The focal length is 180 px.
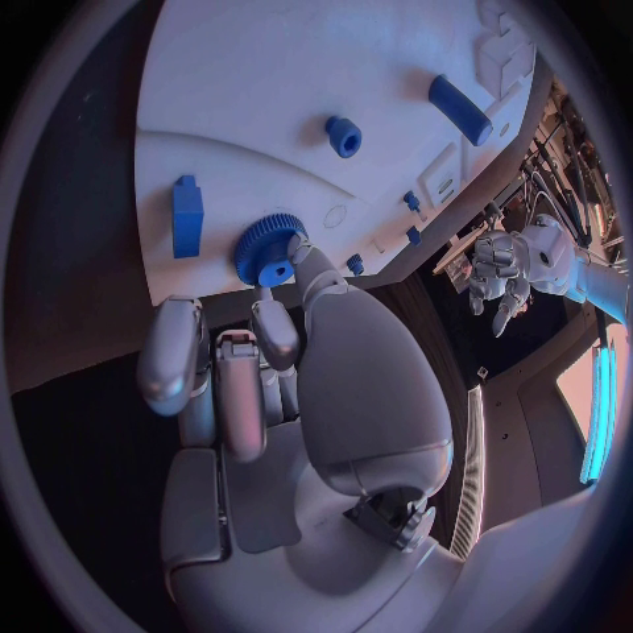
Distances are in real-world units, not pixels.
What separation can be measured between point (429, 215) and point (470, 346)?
2780 mm

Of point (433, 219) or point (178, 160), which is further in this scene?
point (433, 219)

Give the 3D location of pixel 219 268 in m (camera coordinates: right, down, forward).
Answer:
(-0.071, -0.030, 0.124)

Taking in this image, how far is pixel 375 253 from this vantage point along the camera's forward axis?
0.879ft

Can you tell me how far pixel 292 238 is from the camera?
0.378ft

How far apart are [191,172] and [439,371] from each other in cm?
205.8

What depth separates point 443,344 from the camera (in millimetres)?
1922

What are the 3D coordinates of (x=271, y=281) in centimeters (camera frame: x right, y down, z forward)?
(-3.1, -2.2, 13.2)

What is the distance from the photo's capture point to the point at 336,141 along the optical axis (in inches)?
2.36

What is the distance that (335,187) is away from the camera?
11.6 centimetres

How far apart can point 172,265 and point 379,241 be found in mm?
236

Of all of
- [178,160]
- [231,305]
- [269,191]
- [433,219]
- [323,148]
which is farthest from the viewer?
[433,219]

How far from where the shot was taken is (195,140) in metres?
0.050

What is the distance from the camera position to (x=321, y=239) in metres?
0.164

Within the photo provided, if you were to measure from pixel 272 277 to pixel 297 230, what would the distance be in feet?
0.111

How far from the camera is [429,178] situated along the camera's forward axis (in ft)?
0.467

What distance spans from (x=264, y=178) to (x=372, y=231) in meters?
0.155

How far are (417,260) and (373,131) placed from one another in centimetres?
54.4

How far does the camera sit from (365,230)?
0.192m

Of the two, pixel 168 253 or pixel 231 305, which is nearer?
pixel 168 253

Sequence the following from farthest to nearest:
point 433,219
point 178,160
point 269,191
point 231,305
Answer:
point 433,219
point 231,305
point 269,191
point 178,160

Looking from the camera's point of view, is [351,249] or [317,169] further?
[351,249]

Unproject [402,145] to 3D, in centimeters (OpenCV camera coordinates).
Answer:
(6.3, -9.5, 9.2)
